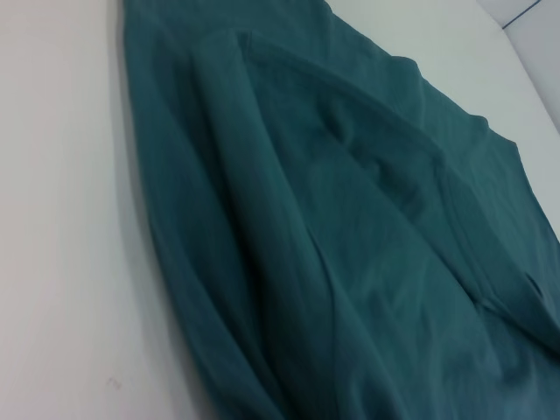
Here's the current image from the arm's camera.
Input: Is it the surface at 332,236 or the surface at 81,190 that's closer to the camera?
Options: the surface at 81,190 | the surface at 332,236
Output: the surface at 81,190
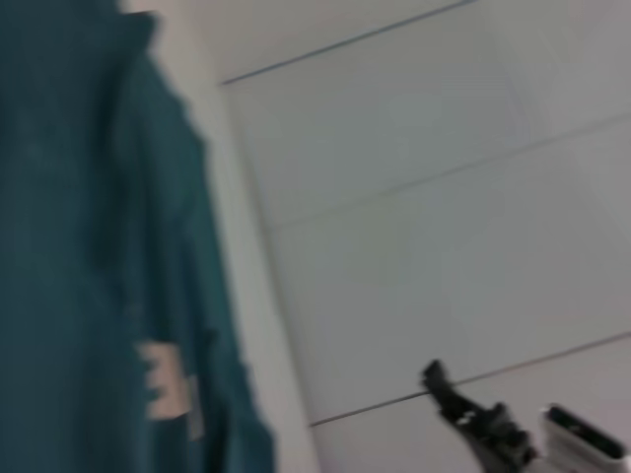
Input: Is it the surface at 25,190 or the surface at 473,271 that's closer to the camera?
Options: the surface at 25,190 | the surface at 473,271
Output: the surface at 25,190
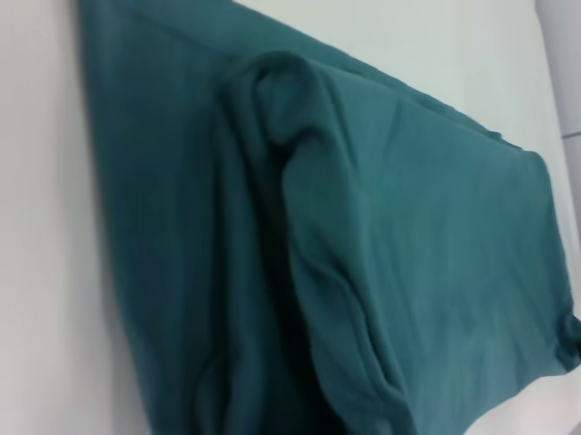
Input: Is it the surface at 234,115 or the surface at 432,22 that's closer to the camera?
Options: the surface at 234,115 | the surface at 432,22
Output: the surface at 234,115
